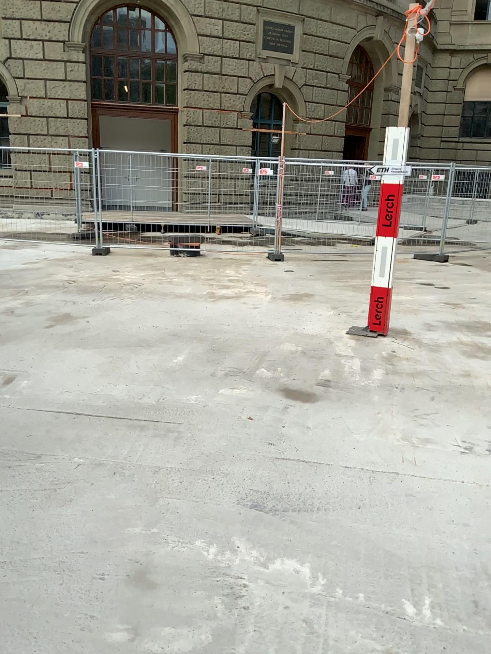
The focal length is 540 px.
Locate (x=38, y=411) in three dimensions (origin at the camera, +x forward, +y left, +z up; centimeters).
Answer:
(341, 130, -54)

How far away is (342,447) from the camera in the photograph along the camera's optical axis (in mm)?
3135

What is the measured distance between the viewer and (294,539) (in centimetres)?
231

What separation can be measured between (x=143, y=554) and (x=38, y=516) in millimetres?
548

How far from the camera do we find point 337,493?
2658 mm

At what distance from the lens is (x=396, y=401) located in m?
3.86

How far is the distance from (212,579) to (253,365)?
2487mm

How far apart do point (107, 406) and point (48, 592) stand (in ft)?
5.39

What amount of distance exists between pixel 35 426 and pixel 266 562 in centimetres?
172

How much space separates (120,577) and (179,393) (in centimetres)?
182

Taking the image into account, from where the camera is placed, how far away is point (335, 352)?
193 inches

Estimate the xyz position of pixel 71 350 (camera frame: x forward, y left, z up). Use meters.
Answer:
(4.57, 1.47, -0.21)

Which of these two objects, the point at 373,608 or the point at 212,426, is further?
the point at 212,426

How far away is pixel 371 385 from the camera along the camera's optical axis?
4.15m

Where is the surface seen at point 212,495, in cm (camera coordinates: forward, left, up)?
(259, 16, -81)

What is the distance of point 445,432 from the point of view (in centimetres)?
338

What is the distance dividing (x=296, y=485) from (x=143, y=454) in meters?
0.84

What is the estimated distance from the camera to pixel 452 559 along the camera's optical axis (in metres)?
2.23

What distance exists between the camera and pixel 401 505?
2568 mm
